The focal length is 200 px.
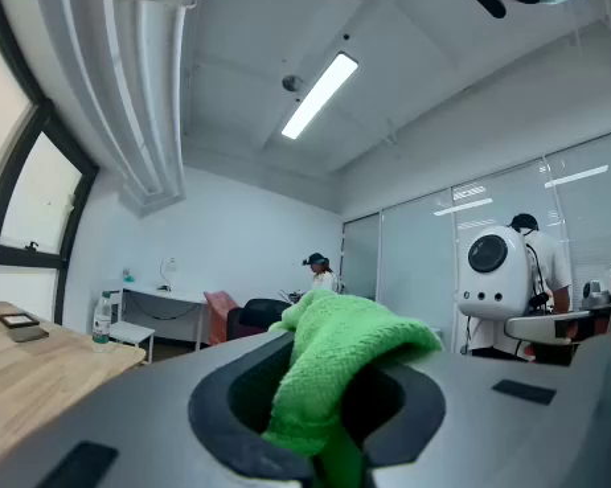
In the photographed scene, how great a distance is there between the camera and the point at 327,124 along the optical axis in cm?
286.1

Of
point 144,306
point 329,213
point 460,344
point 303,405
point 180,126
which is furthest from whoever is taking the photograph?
point 329,213

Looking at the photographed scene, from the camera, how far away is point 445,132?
210.1 centimetres

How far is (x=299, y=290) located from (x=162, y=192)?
104.15 inches

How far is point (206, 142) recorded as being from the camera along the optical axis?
9.600 feet

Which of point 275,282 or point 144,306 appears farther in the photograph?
point 275,282

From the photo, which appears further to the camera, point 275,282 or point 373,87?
point 275,282

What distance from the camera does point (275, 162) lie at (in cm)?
348.5

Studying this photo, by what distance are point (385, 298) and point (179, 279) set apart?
2881 mm

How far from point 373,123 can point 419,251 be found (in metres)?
2.04

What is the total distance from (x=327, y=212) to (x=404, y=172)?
63.66 inches

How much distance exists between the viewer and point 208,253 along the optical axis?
2.72 m

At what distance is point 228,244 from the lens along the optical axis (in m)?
2.88

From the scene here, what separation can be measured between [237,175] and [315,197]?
1504 mm

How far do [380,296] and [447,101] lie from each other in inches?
118.98

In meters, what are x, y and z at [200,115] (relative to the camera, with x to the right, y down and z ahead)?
(-1.711, -2.044, 2.628)

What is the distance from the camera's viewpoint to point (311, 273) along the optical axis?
136.78 inches

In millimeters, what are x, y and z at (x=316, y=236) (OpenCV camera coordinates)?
(206, -146, 3634)

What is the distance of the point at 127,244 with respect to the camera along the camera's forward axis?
208.7cm

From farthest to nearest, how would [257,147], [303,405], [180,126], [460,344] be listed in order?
[257,147] > [180,126] > [460,344] > [303,405]

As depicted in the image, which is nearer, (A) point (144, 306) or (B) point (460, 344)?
(B) point (460, 344)

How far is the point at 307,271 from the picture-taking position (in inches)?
135.50

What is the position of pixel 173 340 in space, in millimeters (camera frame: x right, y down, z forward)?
(-1784, 1334, 2308)
